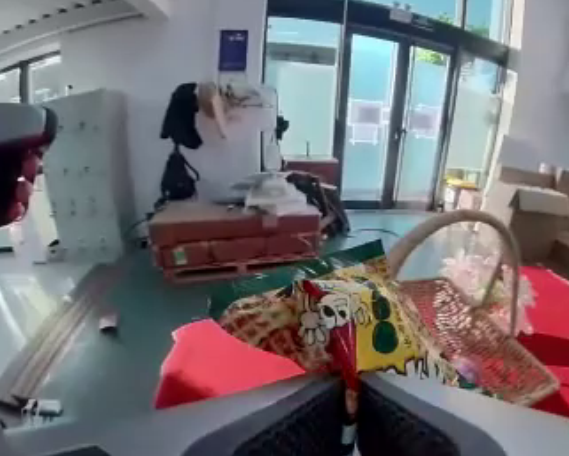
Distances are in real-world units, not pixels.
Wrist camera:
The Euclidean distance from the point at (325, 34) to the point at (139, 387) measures 11.8 feet.
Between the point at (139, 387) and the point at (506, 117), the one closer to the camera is the point at (139, 387).
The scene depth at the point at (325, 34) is 9.2 feet.
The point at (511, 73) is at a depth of 8.6 feet.
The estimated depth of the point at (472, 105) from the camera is 9.9 feet.
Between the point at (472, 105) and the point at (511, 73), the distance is 2.5 feet.
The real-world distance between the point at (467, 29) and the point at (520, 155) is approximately 6.4 feet.
